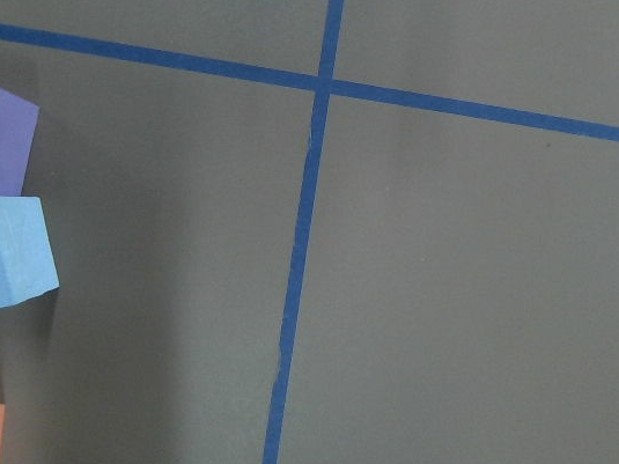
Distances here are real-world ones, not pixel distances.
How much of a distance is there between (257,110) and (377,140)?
0.084 meters

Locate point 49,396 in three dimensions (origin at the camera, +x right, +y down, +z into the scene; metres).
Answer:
(-0.173, 0.109, 0.355)

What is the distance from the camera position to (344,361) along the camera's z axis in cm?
37.2

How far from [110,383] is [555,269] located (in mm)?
320

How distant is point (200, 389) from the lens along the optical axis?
363mm

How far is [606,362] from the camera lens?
39.0 cm

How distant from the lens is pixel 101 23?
0.345 metres

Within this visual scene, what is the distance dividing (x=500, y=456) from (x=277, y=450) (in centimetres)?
16.2

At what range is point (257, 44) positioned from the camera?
35.5 centimetres

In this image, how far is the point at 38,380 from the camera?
1.160 feet

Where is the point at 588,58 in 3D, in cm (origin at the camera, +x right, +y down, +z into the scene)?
(19.7, -12.3, 37.6)

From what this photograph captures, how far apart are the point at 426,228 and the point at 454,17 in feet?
0.477

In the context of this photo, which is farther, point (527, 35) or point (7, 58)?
point (527, 35)

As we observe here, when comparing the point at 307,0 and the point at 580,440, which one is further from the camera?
the point at 580,440

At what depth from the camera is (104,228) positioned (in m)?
0.353

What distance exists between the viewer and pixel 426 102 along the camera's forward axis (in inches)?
14.44

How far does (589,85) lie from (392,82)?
0.142 metres

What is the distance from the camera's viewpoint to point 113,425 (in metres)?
0.359

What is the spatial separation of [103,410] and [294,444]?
0.132 m

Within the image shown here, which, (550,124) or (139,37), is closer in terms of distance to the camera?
(139,37)

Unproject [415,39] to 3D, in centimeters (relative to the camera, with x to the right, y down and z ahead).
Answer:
(7.3, -13.1, 36.4)
